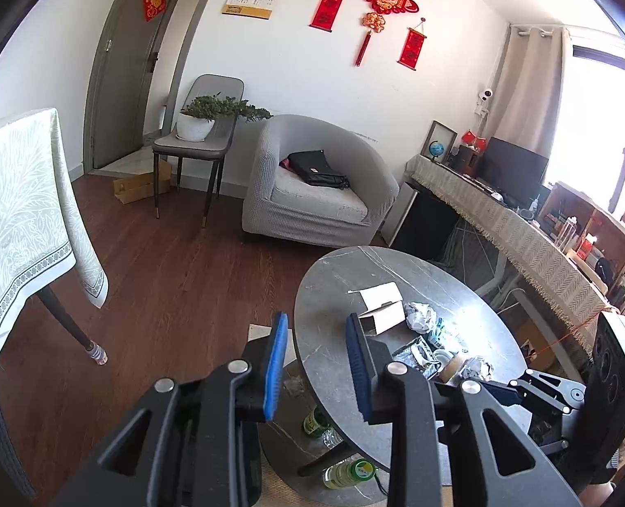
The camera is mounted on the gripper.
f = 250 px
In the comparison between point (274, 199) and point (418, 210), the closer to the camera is point (274, 199).
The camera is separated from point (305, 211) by 1149mm.
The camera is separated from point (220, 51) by 1131mm.
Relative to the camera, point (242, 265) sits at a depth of 1157mm.
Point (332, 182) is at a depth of 1302mm.
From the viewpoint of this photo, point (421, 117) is 1506mm away.
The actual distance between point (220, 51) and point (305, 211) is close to 1221mm.
